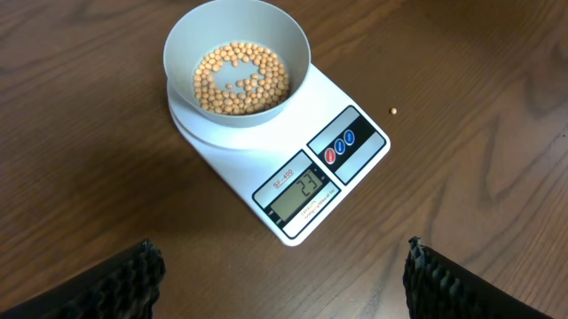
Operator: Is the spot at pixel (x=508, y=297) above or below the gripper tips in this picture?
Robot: In the picture, the spot at pixel (x=508, y=297) is below the gripper tips.
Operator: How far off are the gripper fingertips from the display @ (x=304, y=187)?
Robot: The distance separating the display @ (x=304, y=187) from the fingertips is 0.177 m.
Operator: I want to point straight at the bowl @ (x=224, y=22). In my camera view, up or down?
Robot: For the fingers to point right at the bowl @ (x=224, y=22), the wrist-cam view says move up.
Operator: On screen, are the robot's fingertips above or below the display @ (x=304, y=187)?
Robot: In the image, the robot's fingertips are below the display @ (x=304, y=187).
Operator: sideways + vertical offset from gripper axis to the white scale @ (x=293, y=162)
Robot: In the gripper's own frame, pointing the fingers straight at the white scale @ (x=293, y=162) calls for a shift of 0.007 m right and 0.051 m down.
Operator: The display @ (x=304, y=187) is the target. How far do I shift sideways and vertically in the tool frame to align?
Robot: The sideways and vertical offset from the gripper's axis to the display @ (x=304, y=187) is 0.018 m right and 0.070 m down.
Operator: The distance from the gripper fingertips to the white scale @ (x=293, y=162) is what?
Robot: The Euclidean distance from the gripper fingertips to the white scale @ (x=293, y=162) is 0.183 m.
